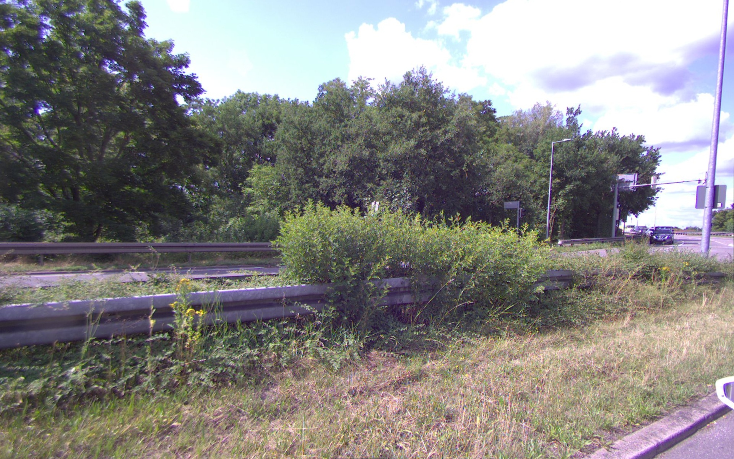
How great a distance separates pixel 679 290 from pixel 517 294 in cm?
443

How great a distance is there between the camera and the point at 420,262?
4.54m

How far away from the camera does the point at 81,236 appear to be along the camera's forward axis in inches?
531

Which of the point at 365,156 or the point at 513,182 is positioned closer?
the point at 365,156

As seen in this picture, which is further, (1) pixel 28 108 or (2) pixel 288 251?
(1) pixel 28 108

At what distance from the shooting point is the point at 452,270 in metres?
4.62

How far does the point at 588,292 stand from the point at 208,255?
41.8ft

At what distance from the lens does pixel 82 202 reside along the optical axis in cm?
1360

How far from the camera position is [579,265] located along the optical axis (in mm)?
6178

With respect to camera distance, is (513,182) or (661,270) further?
(513,182)

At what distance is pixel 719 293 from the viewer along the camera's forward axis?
25.8 ft

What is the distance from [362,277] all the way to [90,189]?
46.2 feet

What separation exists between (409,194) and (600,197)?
1167 inches

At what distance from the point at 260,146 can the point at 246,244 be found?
2800cm

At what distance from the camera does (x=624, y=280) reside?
6.20 meters

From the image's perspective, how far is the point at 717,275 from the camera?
9.50 metres

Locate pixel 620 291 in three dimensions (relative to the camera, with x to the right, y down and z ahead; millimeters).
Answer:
(4196, 952, 6292)

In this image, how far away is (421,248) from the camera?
4542 mm

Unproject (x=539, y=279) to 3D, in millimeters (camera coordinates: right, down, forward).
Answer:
(2532, 680, 5622)

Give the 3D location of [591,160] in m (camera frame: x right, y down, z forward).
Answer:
(19.71, -6.12, 33.43)

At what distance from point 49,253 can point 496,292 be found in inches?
595

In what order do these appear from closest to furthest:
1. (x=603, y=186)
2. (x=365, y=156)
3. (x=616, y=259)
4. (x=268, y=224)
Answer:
(x=616, y=259) < (x=268, y=224) < (x=365, y=156) < (x=603, y=186)

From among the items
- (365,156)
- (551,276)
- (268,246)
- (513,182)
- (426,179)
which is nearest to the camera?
(268,246)
